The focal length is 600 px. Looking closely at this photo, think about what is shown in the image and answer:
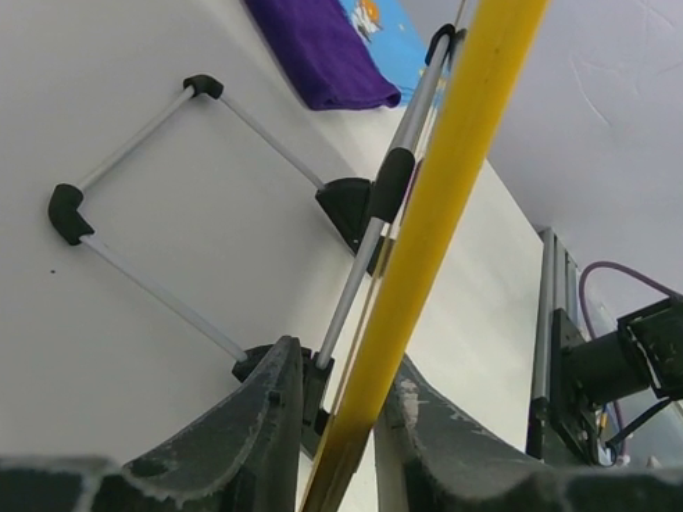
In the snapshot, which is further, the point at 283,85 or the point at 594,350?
the point at 594,350

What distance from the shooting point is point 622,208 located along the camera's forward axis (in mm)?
816

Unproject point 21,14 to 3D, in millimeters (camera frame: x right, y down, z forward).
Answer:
(-144, -108, 270)

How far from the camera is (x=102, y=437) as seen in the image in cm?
20.5

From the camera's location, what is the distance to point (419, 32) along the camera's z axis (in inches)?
30.95

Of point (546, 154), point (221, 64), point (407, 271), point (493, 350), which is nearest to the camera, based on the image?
point (407, 271)

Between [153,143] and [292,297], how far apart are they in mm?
106

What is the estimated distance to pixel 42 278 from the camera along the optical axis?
216mm

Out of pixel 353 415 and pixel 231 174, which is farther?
pixel 231 174

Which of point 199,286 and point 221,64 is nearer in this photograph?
point 199,286

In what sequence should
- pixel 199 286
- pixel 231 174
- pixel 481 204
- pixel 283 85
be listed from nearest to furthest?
pixel 199 286, pixel 231 174, pixel 283 85, pixel 481 204

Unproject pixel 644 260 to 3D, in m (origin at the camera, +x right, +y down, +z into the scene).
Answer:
(0.426, 0.006, 0.838)

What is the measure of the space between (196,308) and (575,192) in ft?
2.258

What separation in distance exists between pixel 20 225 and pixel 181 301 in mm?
70

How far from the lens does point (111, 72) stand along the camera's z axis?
29.9 cm

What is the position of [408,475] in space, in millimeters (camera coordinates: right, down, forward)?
(8, 27, 74)

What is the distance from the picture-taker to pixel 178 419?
232 mm

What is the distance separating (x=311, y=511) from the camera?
0.106m

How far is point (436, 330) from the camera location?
0.438m

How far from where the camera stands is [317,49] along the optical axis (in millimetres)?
463

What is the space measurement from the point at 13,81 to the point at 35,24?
42mm

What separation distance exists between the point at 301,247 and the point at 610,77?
1.887 feet

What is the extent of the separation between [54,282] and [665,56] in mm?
747
